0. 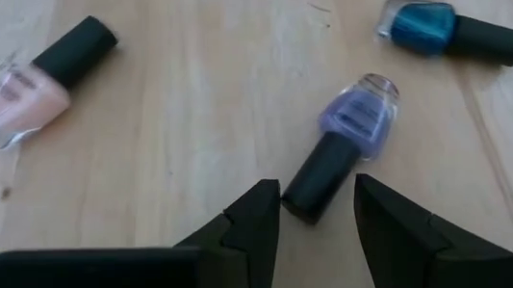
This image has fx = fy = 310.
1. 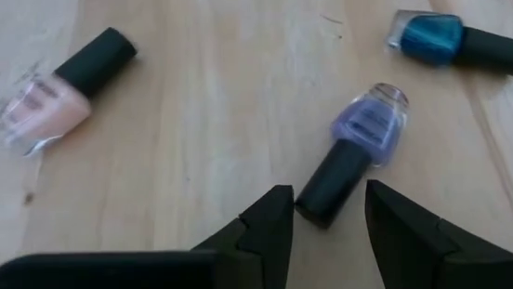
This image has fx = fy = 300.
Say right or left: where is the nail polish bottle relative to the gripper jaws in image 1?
left
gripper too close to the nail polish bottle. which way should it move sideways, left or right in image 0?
right
